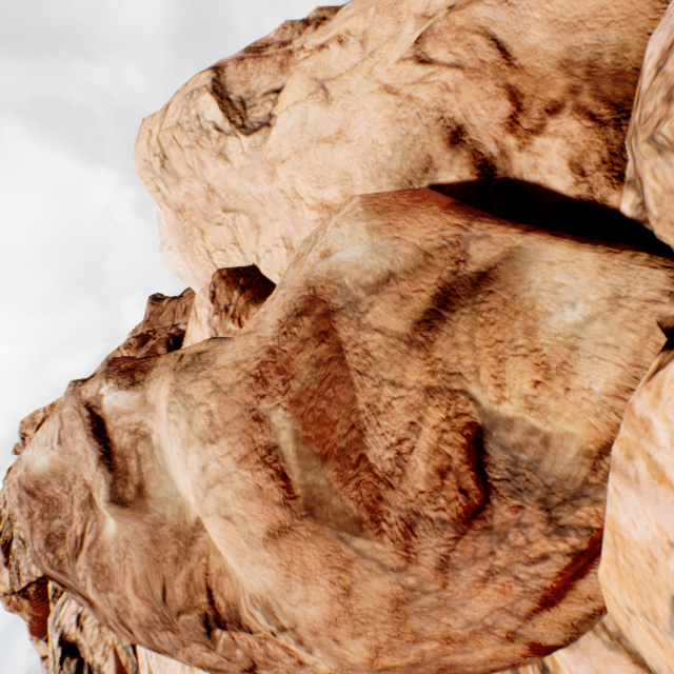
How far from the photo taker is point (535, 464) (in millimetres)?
4023

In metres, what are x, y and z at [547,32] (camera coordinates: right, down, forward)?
(3.53, -5.13, 5.67)

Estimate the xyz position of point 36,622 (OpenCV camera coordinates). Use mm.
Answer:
(-22765, 21648, 25516)

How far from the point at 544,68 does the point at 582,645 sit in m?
8.75

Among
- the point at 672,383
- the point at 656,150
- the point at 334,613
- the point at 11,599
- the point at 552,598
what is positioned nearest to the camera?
the point at 672,383

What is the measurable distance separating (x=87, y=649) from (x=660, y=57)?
20.5 m

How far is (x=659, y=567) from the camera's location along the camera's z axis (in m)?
3.10

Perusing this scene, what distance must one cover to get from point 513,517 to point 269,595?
3.95 metres

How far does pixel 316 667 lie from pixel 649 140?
8.86 m

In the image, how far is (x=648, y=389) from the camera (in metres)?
3.39

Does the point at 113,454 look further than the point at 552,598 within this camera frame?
Yes

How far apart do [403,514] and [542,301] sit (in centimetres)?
337

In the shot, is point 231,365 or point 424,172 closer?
point 231,365

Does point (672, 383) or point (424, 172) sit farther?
point (424, 172)

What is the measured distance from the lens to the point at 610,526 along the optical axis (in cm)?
383

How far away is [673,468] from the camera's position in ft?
9.64

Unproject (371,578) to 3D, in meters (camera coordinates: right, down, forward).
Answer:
(0.46, 3.27, 4.55)

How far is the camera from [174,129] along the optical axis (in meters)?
10.9

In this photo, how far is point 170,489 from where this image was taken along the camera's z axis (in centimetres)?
727

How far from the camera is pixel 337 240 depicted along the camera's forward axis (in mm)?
5375

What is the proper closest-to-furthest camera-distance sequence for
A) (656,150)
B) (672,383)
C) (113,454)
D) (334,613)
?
1. (672,383)
2. (656,150)
3. (334,613)
4. (113,454)

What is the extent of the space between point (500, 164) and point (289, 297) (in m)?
4.23

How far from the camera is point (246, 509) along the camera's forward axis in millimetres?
4914
